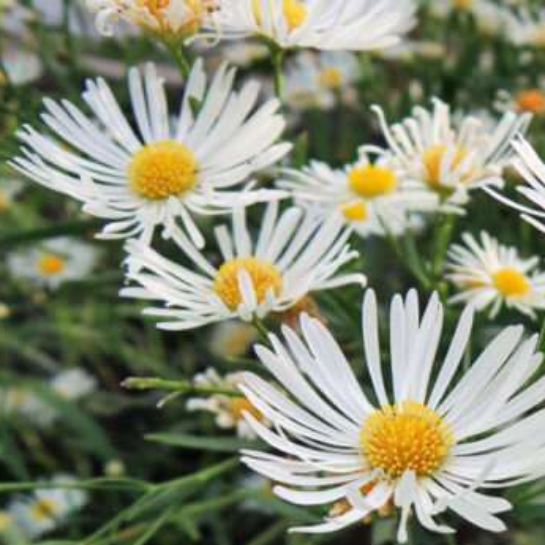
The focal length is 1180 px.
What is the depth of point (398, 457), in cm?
12.6
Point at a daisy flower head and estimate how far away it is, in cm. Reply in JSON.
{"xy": [406, 420], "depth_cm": 12.9}
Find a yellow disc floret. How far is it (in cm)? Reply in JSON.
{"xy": [405, 439], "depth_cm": 12.7}
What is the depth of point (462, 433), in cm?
12.9
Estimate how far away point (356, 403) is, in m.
0.134
